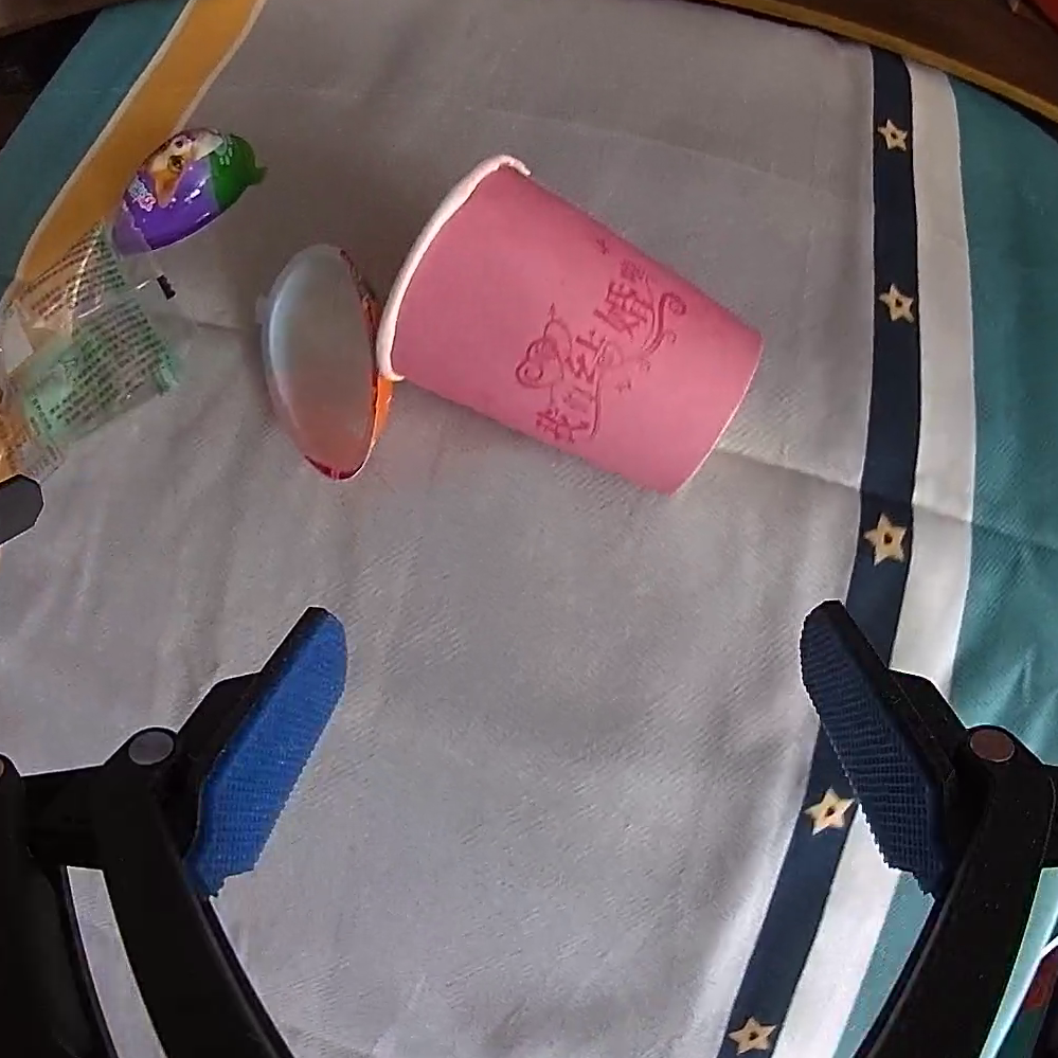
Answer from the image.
Can the camera see the round translucent lid right now? Write 1 for yes and 0 for no.
Answer:
1
Find the tipped pink paper cup and give the pixel. Answer 'N/A' if you can't see it.
Answer:
x=574, y=338
